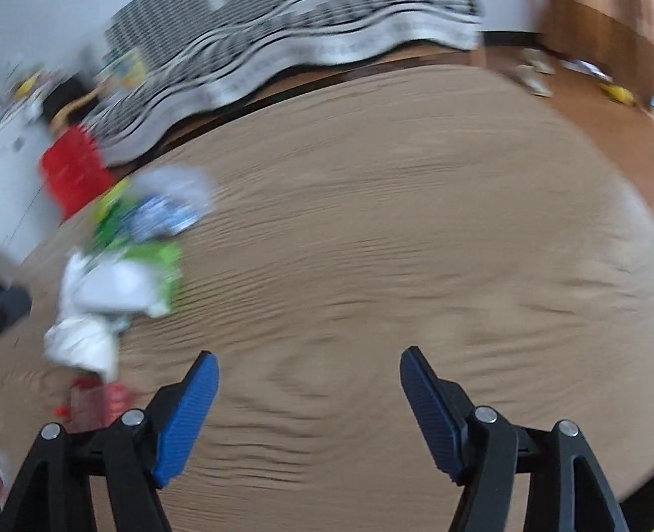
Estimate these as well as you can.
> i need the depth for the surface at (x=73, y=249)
40.6 centimetres
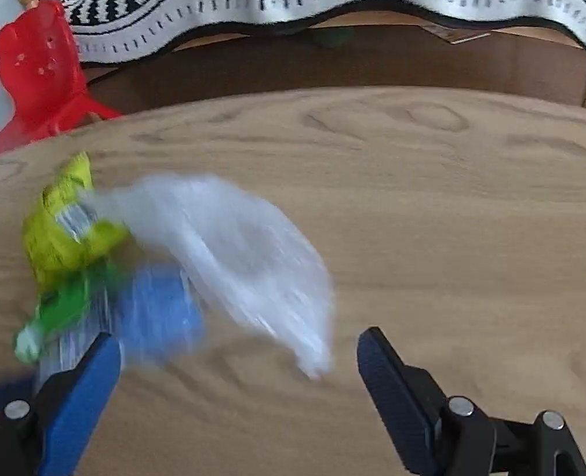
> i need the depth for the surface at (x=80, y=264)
17.9 centimetres
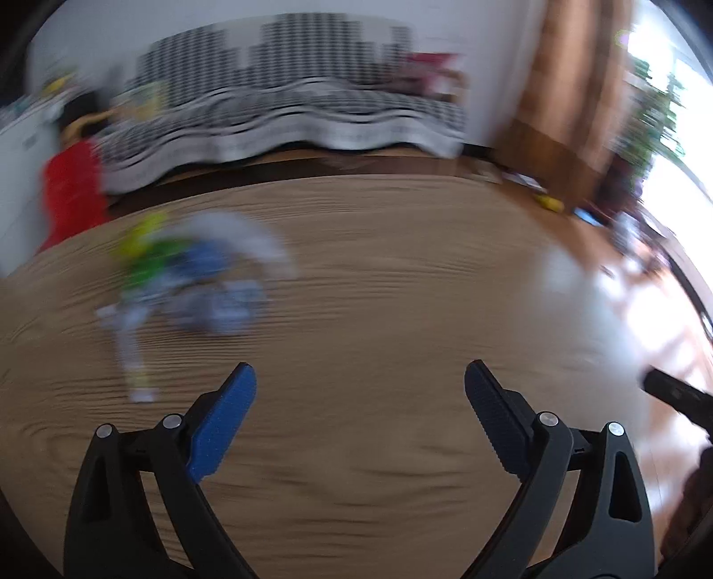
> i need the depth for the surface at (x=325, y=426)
17.5 centimetres
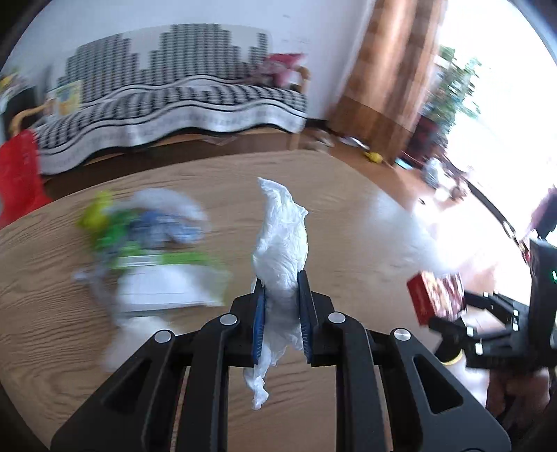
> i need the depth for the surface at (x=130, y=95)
74.4 centimetres
